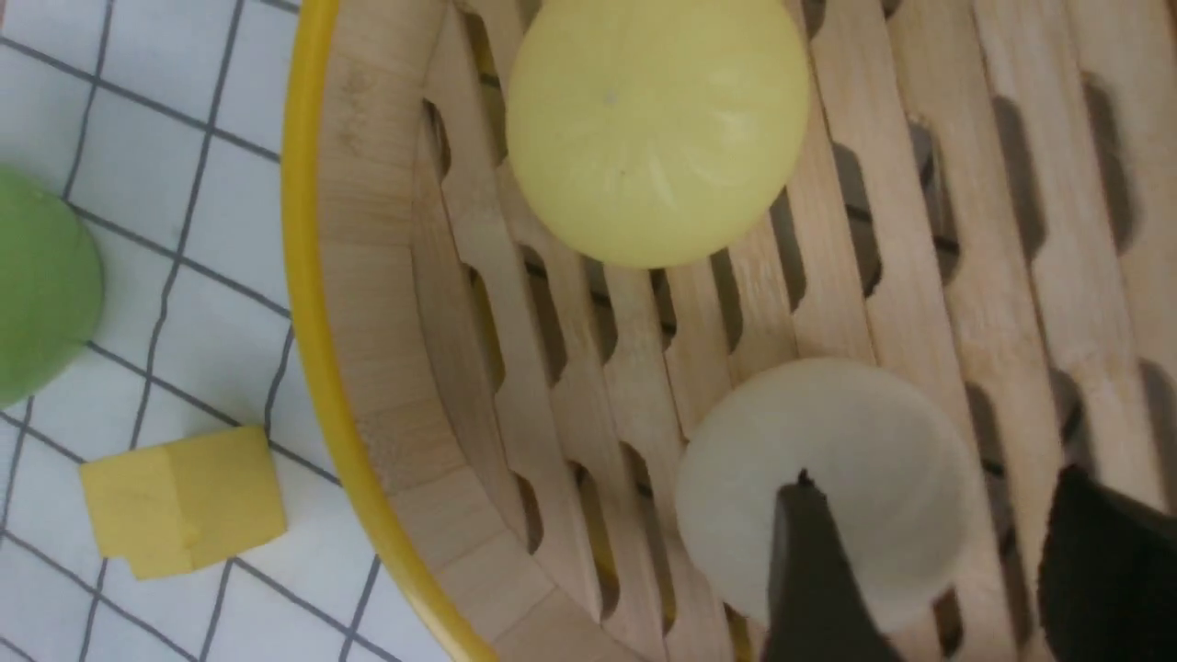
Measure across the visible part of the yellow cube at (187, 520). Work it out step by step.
True size ≈ 3.5 cm
Edges: (170, 443), (199, 568)
Size in the image = √((199 − 170)² + (568 − 443)²) = 128 px
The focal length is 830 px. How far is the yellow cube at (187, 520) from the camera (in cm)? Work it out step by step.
Distance = focal length × true size ÷ size in the image = 830 × 3.5 ÷ 128 = 22.7 cm
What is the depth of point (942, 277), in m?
0.168
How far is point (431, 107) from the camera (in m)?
0.197
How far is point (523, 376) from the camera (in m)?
0.194
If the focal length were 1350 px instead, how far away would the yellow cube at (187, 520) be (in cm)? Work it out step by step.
Distance = focal length × true size ÷ size in the image = 1350 × 3.5 ÷ 128 = 36.9 cm
